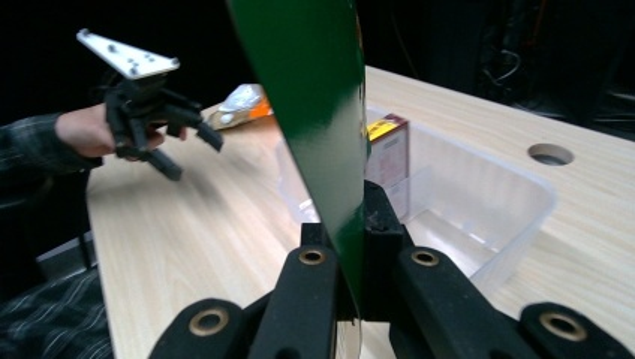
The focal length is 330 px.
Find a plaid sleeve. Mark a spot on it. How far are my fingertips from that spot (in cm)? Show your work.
Where the fingertips would meet: pixel (343, 198), depth ~ 11.2 cm
Plaid sleeve: pixel (36, 154), depth ~ 39.7 cm
Ahead = object depth - fingertip depth = 39.7 - 11.2 = 28.5 cm
Right of the fingertips ~ -35.3 cm
Down from the fingertips ~ -3.7 cm
Distance = sqrt(ahead**2 + right**2 + down**2) = sqrt(28.5**2 + (-35.3)**2 + (-3.7)**2) = 45.5 cm
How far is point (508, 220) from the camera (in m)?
0.289
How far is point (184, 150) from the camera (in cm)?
56.6
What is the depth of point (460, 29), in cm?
132.1
